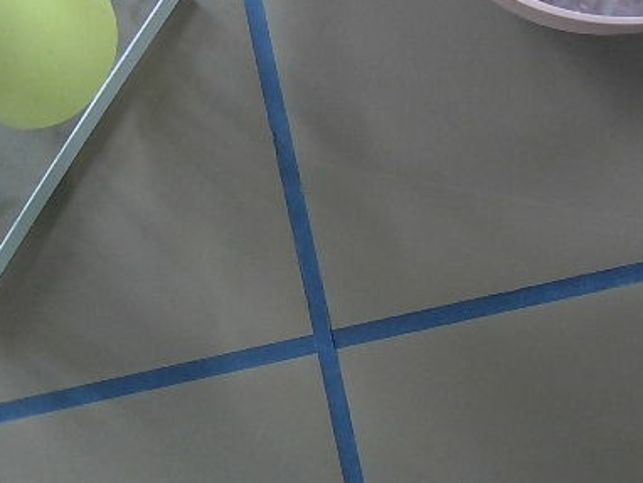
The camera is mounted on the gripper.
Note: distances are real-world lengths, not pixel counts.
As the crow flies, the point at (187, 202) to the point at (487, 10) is 18.7 centimeters.
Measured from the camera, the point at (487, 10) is 40.0 centimeters away.
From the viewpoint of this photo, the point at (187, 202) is 42.1 centimeters away.
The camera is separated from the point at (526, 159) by 39.4 centimeters.
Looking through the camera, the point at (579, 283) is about 38.8 centimeters away.
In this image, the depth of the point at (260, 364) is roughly 41.1 centimeters.
